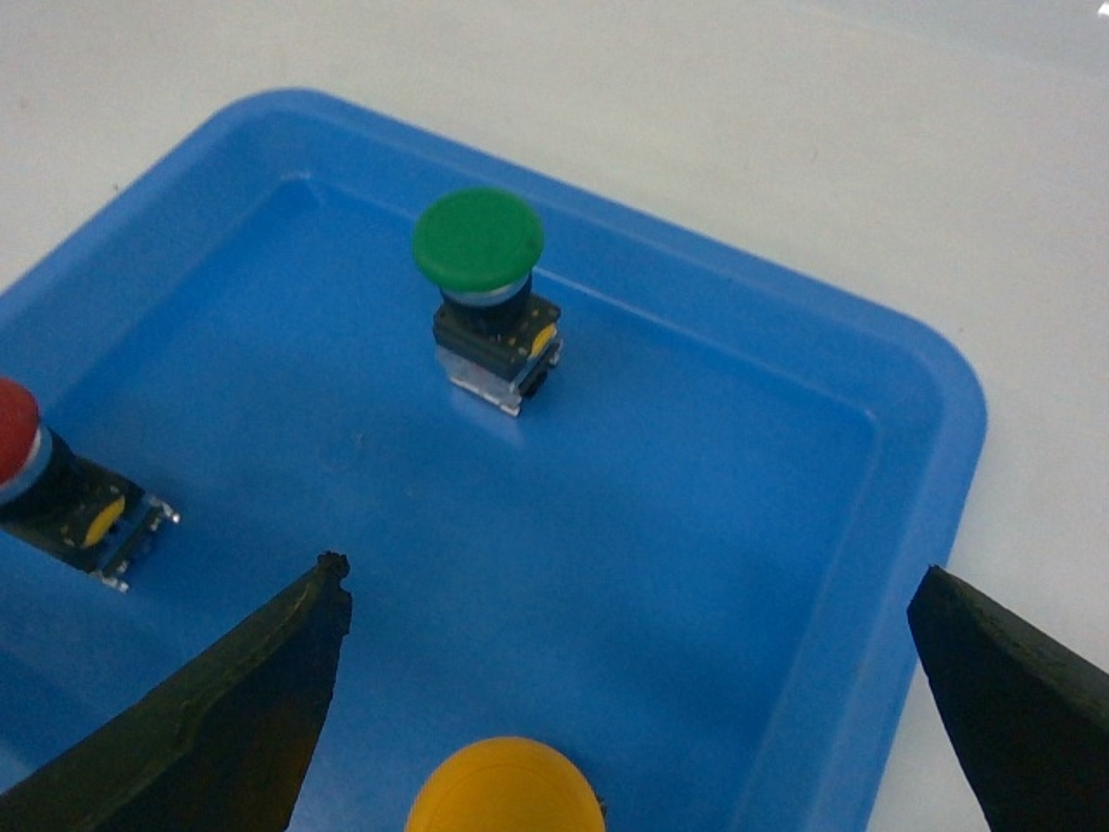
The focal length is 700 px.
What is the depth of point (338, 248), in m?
0.301
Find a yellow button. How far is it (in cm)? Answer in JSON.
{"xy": [505, 791], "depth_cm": 13.6}
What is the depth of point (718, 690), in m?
0.210
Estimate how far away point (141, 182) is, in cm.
28.3
